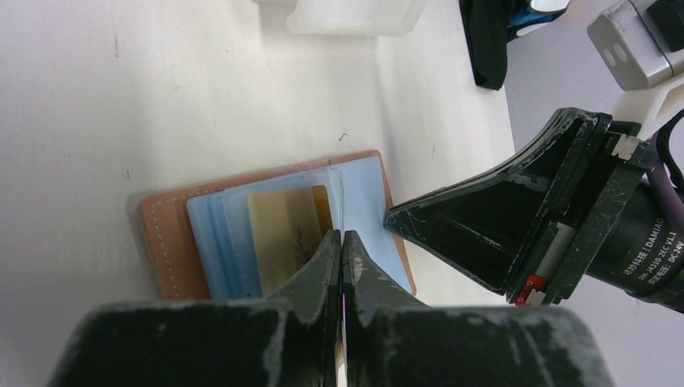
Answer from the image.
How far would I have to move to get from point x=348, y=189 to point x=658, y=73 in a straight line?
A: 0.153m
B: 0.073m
A
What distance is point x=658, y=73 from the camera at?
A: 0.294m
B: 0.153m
B
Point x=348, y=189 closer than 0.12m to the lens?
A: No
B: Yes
A
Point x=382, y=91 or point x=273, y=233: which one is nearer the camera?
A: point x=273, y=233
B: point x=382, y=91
A
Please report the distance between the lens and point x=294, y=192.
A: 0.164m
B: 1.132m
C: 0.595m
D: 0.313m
A
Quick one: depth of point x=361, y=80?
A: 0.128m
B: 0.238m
B
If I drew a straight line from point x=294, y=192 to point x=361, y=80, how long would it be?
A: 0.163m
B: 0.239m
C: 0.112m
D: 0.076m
C
